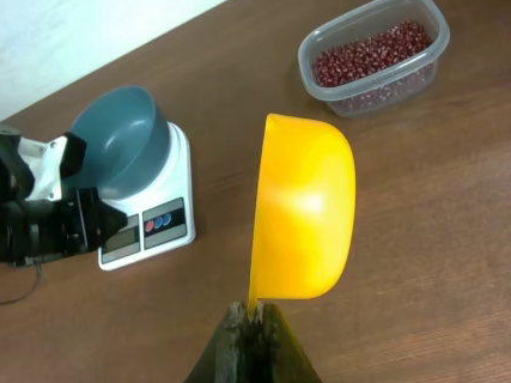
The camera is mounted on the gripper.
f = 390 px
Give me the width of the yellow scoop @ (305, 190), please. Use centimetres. 2.5
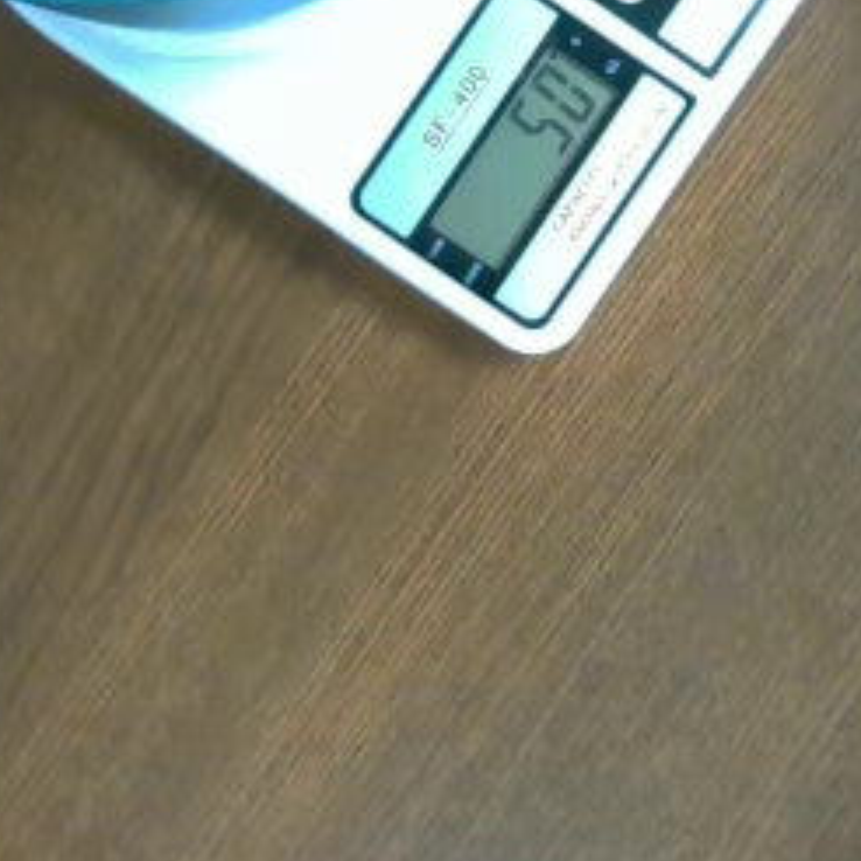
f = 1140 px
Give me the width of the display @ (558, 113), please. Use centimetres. 2.1
